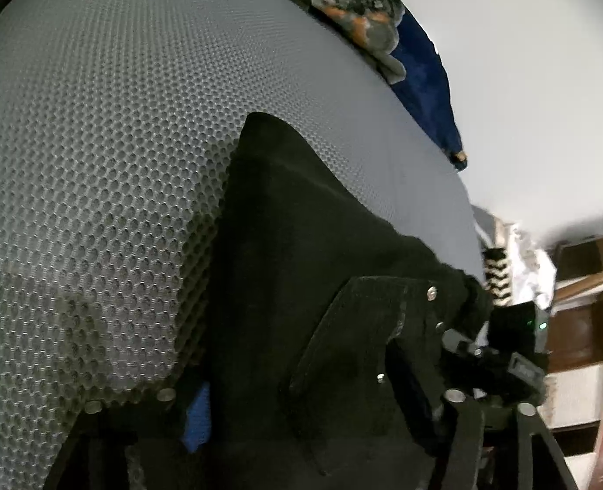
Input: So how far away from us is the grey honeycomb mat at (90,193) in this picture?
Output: 3.5 inches.
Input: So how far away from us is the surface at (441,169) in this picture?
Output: 20.2 inches.
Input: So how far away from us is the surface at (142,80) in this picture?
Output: 4.5 inches.
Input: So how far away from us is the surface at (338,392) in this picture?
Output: 4.6 inches.
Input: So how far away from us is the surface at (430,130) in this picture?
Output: 19.3 inches.
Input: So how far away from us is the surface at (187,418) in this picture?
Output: 2.5 inches.
